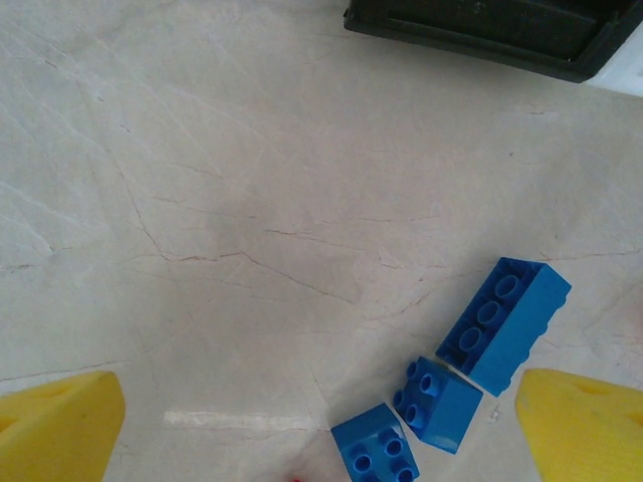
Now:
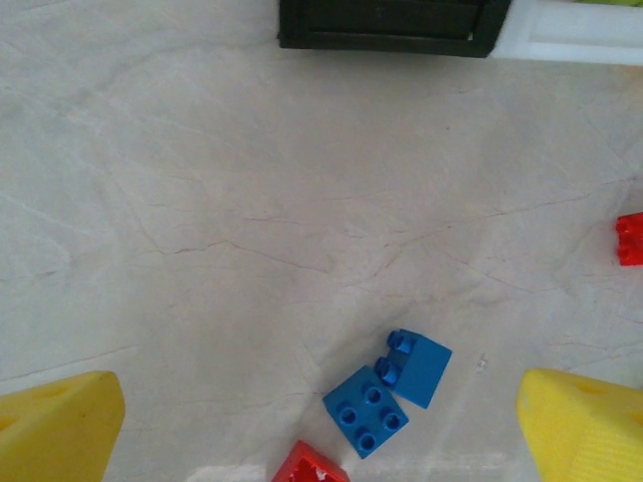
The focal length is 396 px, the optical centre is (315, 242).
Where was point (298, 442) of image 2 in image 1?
[293, 479]
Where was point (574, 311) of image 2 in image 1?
[595, 371]
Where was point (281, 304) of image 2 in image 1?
[296, 332]
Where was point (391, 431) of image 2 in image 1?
out of view
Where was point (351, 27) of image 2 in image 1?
[437, 20]
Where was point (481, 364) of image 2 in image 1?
[494, 415]
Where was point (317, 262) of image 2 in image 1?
[343, 290]
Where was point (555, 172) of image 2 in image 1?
[611, 221]
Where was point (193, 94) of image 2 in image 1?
[223, 65]
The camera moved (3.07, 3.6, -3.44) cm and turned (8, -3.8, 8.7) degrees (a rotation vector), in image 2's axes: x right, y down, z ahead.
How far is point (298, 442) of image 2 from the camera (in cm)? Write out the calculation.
In image 1: (293, 479)
Lens distortion: small
With the camera's turn undone = (293, 479) rotated by (-8, 3.8, -8.7) degrees = (363, 560)
Disparity in y = 560 − 442 = 118 px
Pixels from centre = 560 − 242 = 318 px
Depth = (focal length × move down − pixels from centre × move ahead) / disparity = (396 × 3.6 − 318 × (-3.44)) / 118 = (1425.6 − (-1093.92)) / 118 = 2519.52 / 118 = 21.4 cm
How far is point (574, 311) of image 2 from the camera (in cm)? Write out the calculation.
In image 1: (595, 371)
Lens distortion: small
With the camera's turn undone = (595, 371) rotated by (-8, 3.8, -8.7) degrees = (675, 392)
Disparity in x = 675 − 574 = 101 px
Pixels from centre = 675 − 315 = 360 px
Depth = (focal length × move right − pixels from centre × move ahead) / disparity = (396 × 3.07 − 360 × (-3.44)) / 101 = (1215.72 − (-1238.4)) / 101 = 2454.12 / 101 = 24.3 cm
